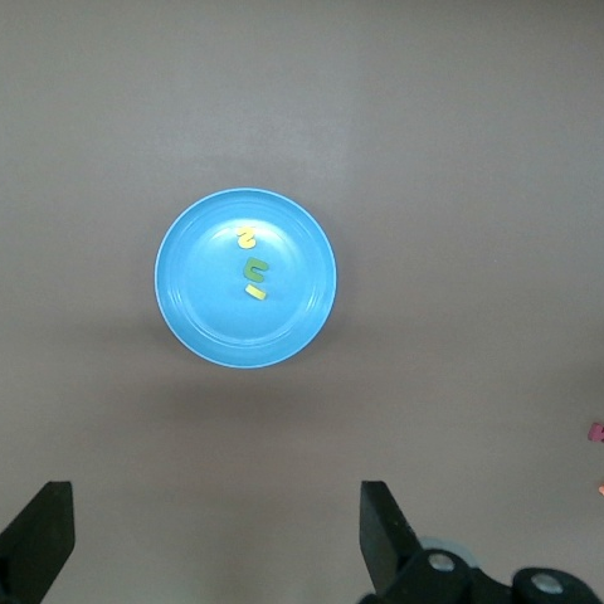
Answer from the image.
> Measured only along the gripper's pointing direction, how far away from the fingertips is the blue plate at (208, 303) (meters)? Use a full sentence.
Only counting the approach direction, the blue plate at (208, 303) is forward of the fingertip plane by 0.390 m.
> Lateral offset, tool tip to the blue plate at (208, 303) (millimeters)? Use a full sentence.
The side-to-side move that centers the gripper on the blue plate at (208, 303) is 37 mm left.
